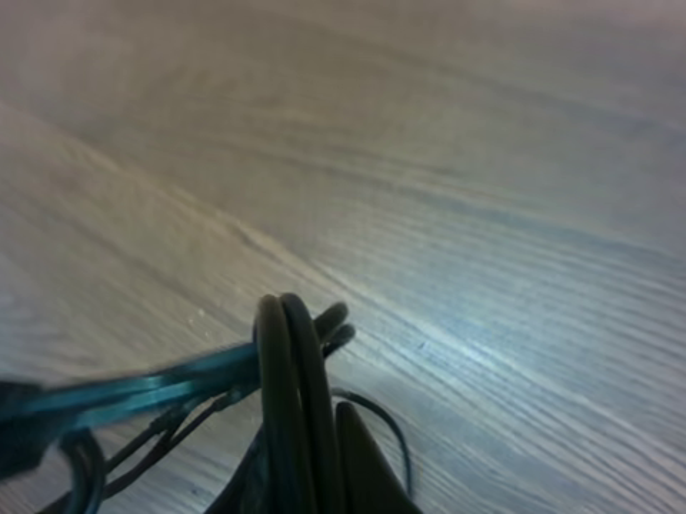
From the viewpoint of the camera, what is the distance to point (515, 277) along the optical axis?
0.35m

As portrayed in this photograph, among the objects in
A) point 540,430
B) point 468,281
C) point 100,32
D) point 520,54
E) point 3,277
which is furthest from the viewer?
point 100,32

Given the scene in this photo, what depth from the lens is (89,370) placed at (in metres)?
0.39

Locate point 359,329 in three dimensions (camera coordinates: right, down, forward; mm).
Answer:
(12, 56, 359)

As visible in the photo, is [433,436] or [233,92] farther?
[233,92]

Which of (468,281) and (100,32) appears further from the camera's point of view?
(100,32)

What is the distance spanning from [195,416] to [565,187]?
1.113 ft

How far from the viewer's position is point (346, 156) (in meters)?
0.40

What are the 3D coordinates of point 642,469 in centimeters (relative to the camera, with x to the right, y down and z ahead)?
(19.2, 13.6, 30.2)

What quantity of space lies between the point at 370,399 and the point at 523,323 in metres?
0.12

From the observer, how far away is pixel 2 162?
1.557 ft

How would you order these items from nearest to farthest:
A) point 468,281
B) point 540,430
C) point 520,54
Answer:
point 540,430
point 468,281
point 520,54

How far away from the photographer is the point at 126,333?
392mm

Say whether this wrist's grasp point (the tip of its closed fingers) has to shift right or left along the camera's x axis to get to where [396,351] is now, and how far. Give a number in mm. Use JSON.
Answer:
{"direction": "right", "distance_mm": 43}

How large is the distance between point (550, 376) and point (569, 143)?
7.19 inches

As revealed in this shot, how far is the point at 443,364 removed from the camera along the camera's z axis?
34.1cm

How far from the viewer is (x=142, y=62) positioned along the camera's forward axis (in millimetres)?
479

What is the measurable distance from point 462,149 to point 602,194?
11.1 cm

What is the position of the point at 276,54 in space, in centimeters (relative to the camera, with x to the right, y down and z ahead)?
(-6.5, -19.8, 44.9)

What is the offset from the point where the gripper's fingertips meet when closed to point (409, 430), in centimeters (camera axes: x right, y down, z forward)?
(5.0, 8.9, 23.7)

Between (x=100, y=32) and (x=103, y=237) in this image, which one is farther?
(x=100, y=32)

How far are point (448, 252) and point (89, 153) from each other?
1.192 feet

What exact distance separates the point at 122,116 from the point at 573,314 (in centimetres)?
44.9

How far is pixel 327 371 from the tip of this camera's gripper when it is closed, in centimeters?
26.4

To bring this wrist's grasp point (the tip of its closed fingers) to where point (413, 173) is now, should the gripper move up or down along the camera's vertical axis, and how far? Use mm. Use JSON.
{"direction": "up", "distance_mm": 104}

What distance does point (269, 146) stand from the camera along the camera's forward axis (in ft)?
1.38

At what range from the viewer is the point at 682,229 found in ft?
1.11
